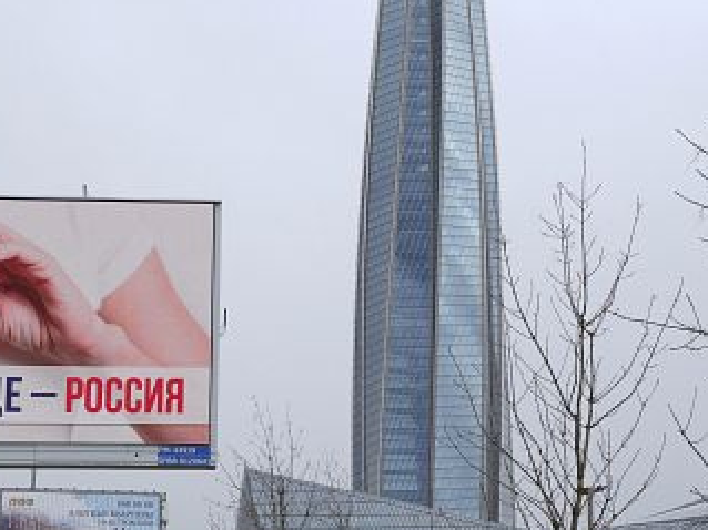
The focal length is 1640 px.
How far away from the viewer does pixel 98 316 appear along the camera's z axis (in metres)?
22.8

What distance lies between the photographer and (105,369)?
22.6 metres

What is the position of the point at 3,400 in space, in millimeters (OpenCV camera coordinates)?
(-4815, 1862, 22350)

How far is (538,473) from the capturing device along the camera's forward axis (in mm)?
15196

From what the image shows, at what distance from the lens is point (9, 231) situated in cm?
2296

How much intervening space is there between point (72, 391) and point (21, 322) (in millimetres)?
1201

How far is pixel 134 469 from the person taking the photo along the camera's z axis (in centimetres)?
2295

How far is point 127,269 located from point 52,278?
3.49 ft

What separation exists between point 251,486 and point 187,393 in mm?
35751

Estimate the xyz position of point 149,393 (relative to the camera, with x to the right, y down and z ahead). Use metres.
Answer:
(-2.84, 1.79, 22.69)

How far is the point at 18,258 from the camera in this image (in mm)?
22831

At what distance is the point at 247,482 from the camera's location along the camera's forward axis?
5553cm

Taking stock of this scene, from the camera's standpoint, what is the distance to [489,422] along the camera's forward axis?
18336mm

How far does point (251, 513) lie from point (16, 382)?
25210 mm

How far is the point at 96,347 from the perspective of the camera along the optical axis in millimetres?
22699

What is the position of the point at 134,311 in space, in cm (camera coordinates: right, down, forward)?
(-309, 66, 2292)

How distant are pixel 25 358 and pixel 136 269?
6.54 ft
